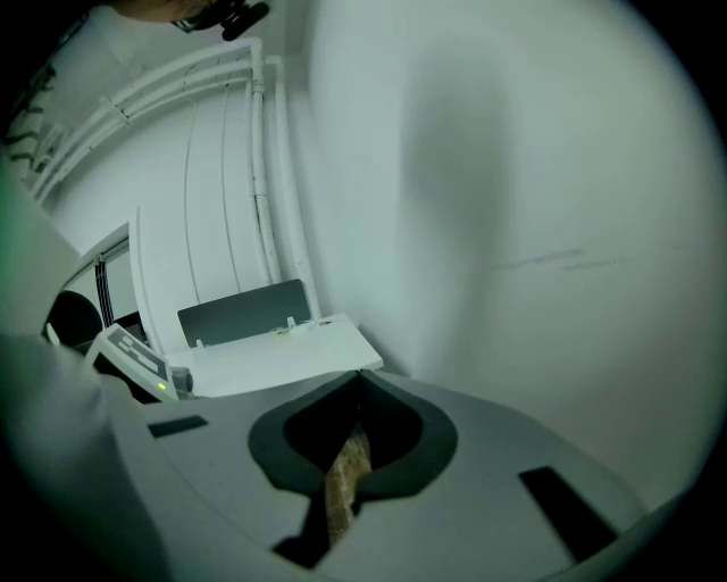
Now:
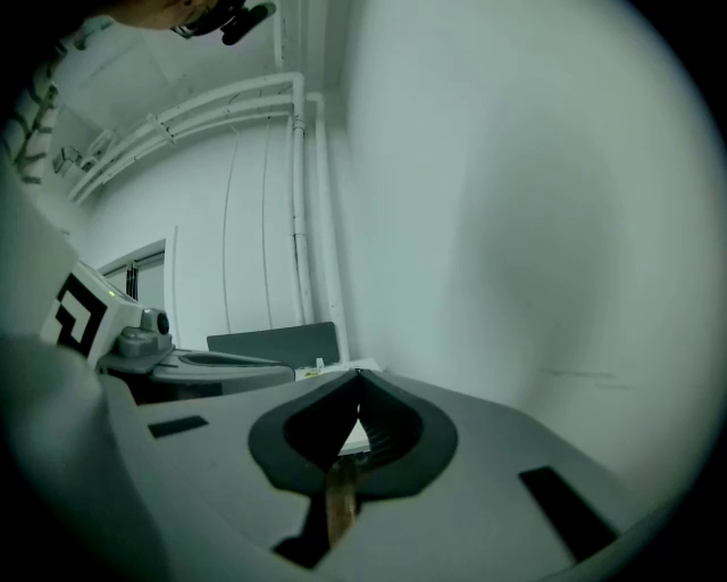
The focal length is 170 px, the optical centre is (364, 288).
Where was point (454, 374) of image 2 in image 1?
[414, 303]
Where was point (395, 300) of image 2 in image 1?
[358, 248]
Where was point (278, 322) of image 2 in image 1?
[246, 285]
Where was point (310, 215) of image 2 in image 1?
[271, 176]
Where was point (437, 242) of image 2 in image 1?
[386, 172]
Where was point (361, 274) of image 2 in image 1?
[327, 231]
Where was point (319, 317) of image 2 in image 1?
[286, 276]
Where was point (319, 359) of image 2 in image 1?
[290, 318]
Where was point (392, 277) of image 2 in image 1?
[353, 226]
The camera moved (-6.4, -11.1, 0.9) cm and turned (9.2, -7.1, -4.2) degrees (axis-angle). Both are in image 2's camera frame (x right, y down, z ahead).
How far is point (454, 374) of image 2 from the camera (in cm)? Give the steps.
Match in image 1: (414, 303)
Lens distortion: too large to triangulate
Depth: about 40.4 cm
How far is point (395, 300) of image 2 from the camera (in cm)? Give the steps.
Match in image 1: (358, 248)
Lens distortion: small
Without the rotation = (358, 248) rotated by (-9.2, 7.1, 4.2) degrees = (381, 276)
Disparity in y = 276 - 300 = -24 px
Pixels from centre = 276 - 288 = -12 px
Depth = (focal length * move down - pixels from centre * move ahead) / disparity = (170 * (-11.1) - (-12) * 0.9) / (-24) = (-1887 - (-10.8)) / (-24) = -1876.2 / (-24) = 78.2 cm
